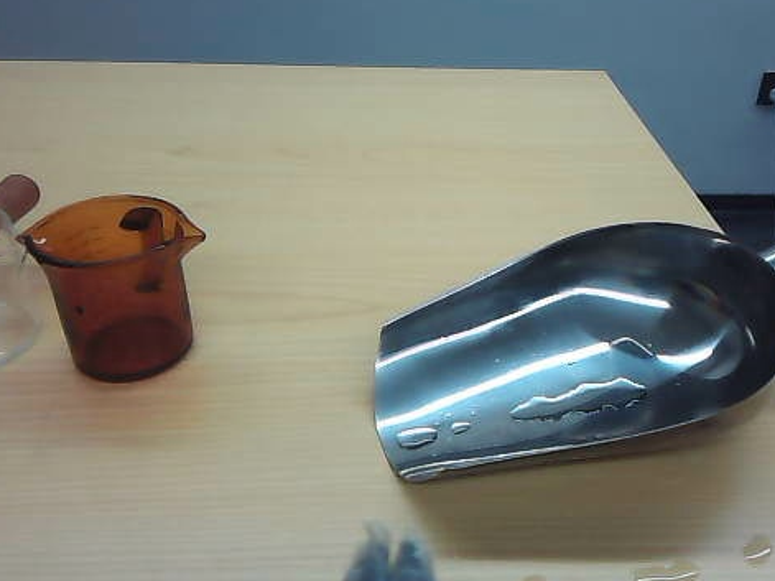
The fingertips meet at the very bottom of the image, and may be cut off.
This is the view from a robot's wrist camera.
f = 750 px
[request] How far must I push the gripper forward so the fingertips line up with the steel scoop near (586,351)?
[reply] 6.8 inches.
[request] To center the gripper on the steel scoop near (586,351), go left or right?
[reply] Right!
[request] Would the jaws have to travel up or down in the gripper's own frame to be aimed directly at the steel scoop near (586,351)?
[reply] Down.
